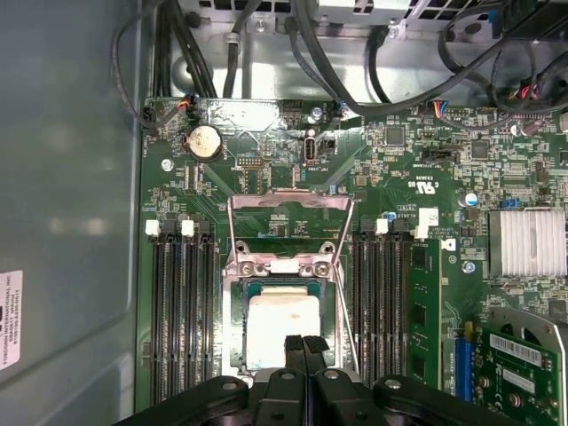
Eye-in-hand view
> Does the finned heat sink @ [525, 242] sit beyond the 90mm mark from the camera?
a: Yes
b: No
a
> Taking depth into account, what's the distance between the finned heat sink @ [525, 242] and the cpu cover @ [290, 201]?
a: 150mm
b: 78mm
a
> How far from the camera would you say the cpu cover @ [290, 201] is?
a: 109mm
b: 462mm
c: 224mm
c
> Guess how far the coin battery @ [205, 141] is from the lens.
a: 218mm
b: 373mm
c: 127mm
a
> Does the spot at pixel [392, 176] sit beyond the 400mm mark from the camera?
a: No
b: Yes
a
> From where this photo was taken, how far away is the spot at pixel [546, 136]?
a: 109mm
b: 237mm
b
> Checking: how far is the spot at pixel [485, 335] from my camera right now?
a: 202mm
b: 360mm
a
